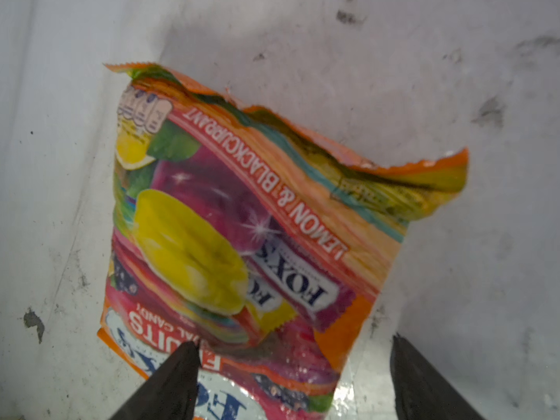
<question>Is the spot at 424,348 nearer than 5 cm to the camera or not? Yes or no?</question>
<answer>no</answer>
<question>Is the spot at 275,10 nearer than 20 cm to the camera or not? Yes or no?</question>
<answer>yes</answer>
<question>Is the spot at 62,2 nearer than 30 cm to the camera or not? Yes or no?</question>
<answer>yes</answer>
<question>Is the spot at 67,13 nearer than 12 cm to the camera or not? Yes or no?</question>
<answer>no</answer>
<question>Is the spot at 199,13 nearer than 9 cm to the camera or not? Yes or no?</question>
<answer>no</answer>
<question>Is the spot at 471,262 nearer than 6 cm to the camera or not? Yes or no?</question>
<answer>no</answer>
